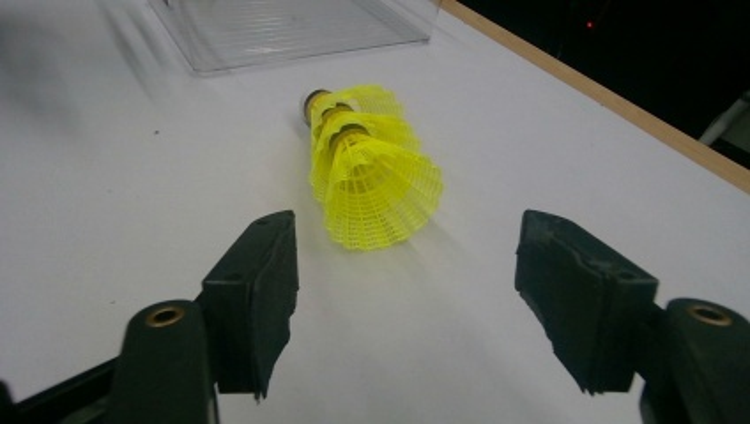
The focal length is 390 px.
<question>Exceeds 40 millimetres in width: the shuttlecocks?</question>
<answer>yes</answer>
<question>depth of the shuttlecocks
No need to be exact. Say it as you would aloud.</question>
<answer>two hundred eighteen millimetres</answer>
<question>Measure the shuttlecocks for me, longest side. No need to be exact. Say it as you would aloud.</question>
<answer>ninety-seven millimetres</answer>
